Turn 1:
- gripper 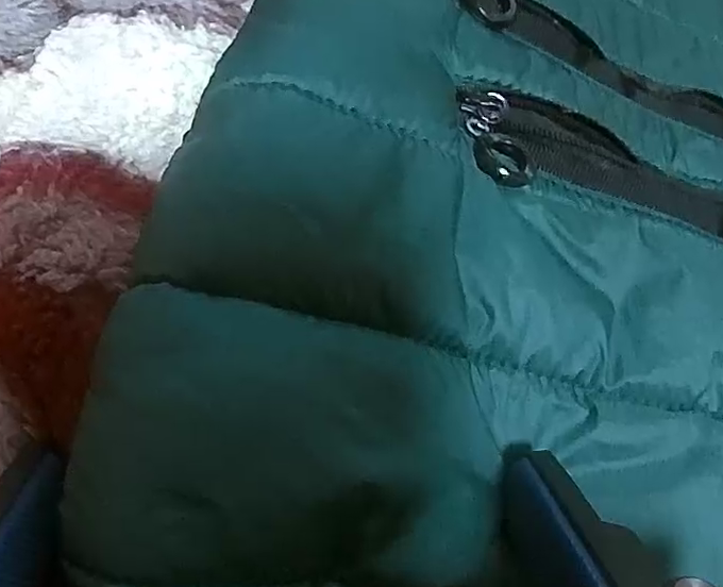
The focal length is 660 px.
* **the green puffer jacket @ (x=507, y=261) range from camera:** 0.115 m
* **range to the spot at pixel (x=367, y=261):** 0.106 m
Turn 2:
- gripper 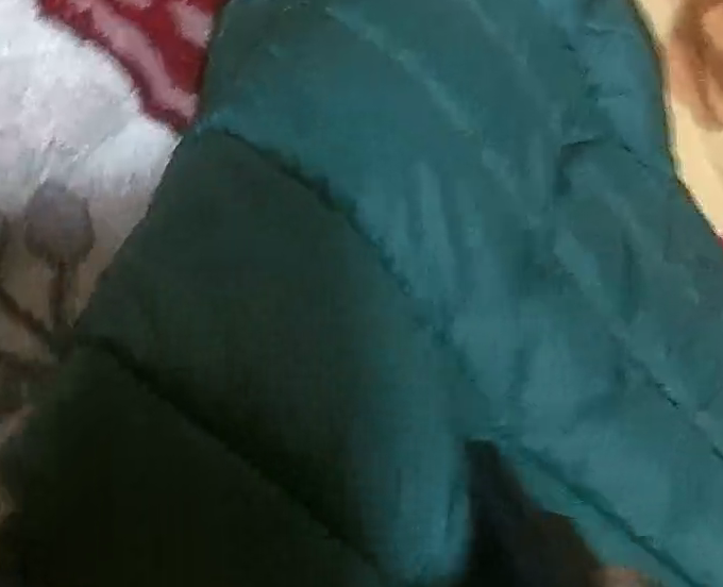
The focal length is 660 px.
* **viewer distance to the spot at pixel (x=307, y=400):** 0.104 m
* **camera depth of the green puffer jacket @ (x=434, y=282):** 0.124 m
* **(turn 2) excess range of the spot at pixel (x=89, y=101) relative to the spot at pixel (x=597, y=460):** 0.023 m
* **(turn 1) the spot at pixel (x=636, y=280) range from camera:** 0.124 m
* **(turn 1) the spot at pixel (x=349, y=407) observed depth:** 0.097 m
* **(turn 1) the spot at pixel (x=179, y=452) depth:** 0.086 m
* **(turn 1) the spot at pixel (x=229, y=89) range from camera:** 0.110 m
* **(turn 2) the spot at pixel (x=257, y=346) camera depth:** 0.104 m
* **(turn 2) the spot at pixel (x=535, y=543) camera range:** 0.090 m
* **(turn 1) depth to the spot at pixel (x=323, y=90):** 0.113 m
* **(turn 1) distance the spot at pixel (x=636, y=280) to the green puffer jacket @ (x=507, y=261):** 0.031 m
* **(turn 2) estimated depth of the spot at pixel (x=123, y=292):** 0.106 m
